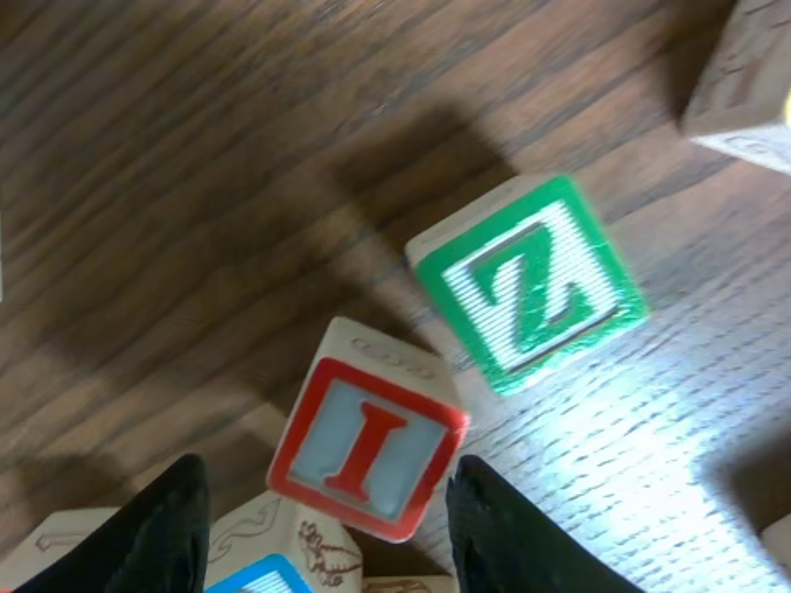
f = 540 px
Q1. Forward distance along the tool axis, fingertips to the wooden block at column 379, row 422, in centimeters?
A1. approx. 0.7cm

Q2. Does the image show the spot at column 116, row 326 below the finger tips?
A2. no

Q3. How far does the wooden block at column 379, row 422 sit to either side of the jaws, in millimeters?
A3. right 11mm

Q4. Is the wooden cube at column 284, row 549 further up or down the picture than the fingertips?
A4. down

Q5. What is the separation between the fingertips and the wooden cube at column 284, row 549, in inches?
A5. approx. 0.9in

